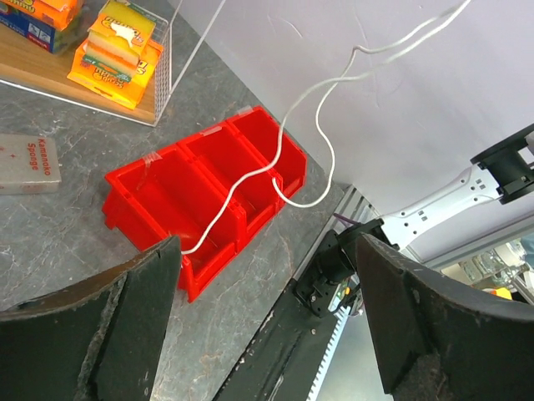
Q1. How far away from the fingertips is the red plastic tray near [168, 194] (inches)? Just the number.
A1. 14.9

